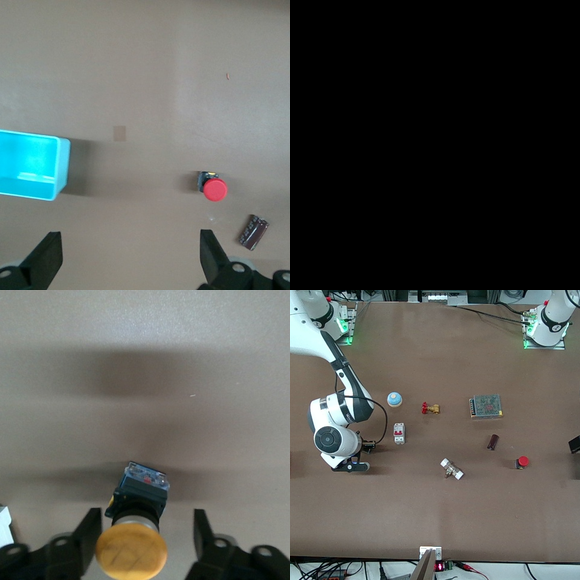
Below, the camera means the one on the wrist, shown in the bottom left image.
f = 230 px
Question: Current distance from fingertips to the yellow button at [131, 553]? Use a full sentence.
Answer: From the fingertips, the distance to the yellow button at [131, 553] comes to 0.045 meters.

